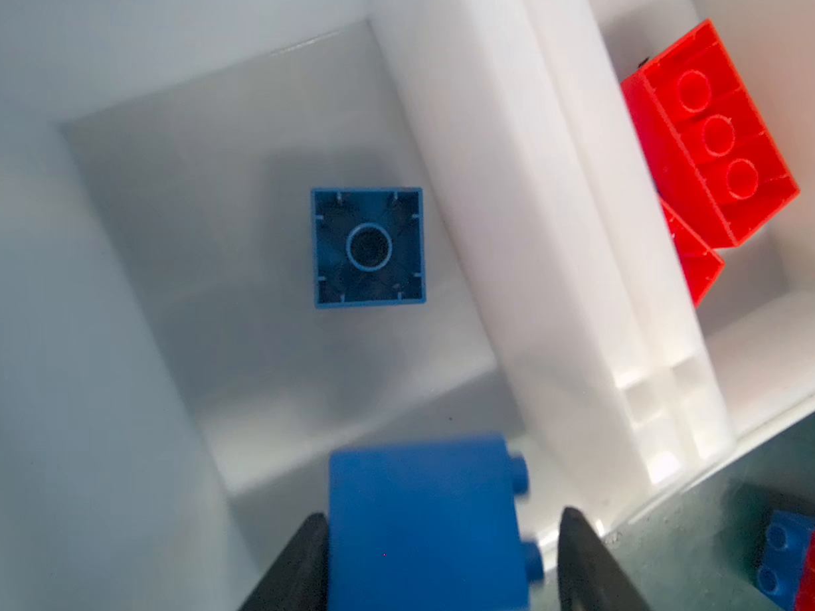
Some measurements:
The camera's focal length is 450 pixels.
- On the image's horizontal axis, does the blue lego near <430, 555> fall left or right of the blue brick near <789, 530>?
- left
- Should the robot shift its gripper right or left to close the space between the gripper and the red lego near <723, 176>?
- right
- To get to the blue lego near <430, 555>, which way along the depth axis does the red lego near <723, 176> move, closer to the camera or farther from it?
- closer
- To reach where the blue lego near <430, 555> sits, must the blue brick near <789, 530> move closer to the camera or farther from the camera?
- closer
